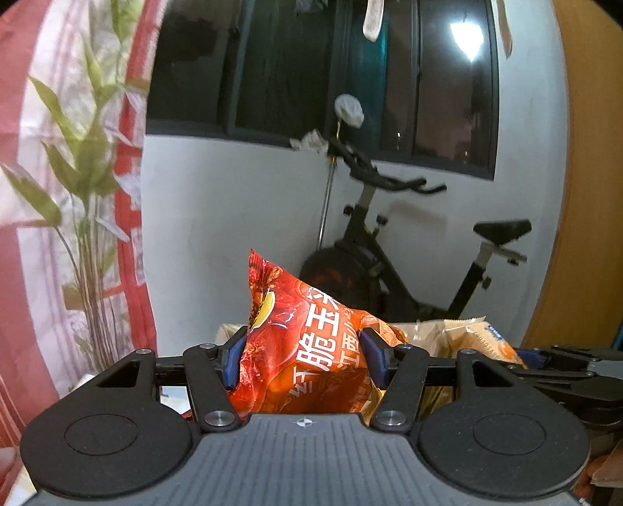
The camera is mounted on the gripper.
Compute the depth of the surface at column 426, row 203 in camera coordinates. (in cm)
129.1 cm
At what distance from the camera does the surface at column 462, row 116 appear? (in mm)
1159 mm
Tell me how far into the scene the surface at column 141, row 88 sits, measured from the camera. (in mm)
501 mm
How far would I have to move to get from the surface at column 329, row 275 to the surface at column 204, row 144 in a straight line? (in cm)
81.2 cm
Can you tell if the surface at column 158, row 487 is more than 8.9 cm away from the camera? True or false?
false
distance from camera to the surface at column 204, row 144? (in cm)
99.5 cm
